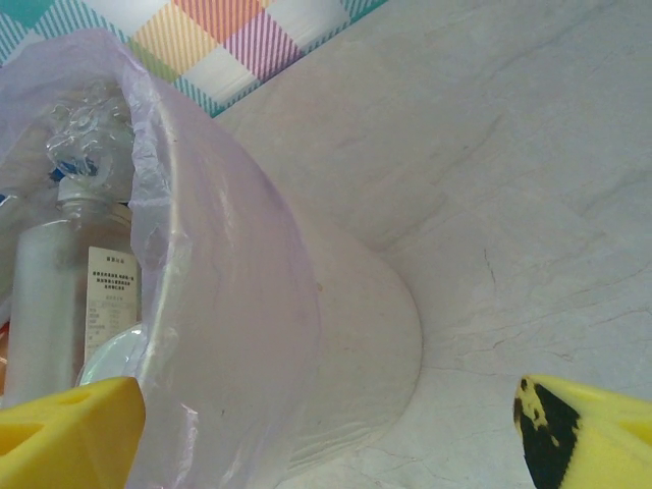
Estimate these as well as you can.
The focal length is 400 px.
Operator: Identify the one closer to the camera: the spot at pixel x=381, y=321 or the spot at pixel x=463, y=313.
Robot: the spot at pixel x=381, y=321
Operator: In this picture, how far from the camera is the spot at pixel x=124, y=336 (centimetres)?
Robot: 16.7 cm
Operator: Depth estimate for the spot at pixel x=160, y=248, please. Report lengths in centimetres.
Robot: 13.7 cm
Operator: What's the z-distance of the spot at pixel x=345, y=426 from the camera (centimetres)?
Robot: 26.7 cm
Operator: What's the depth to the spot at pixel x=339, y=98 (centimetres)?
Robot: 53.1 cm
